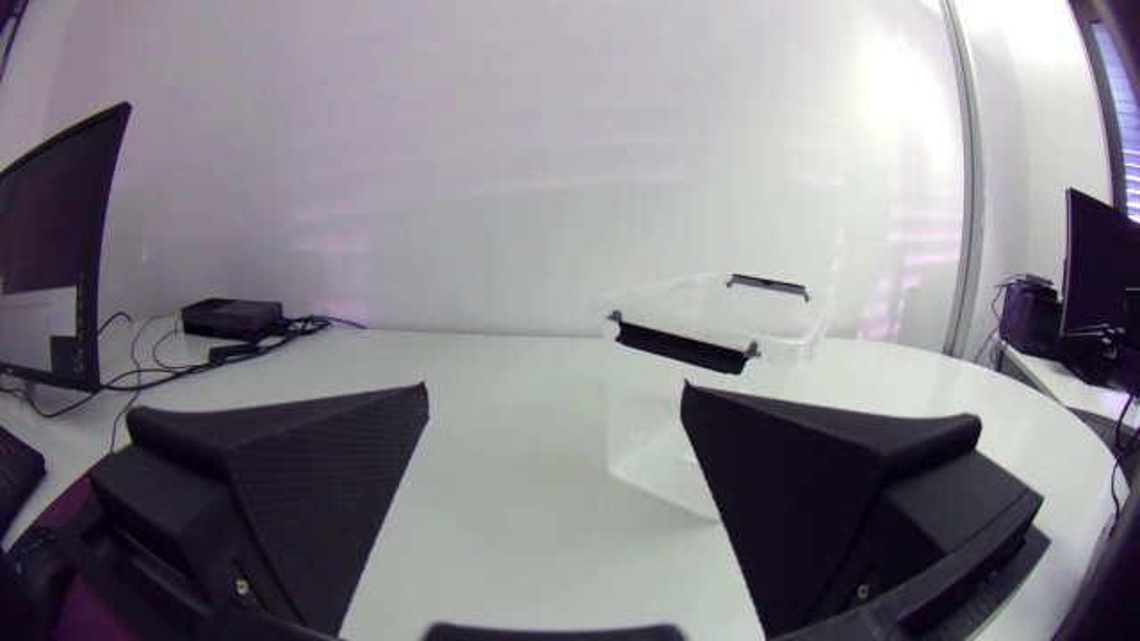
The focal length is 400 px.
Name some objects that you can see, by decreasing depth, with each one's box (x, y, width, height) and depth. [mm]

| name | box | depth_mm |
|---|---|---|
| black rectangular device | [182, 297, 101, 45] | 605 |
| clear plastic box | [595, 274, 237, 246] | 269 |

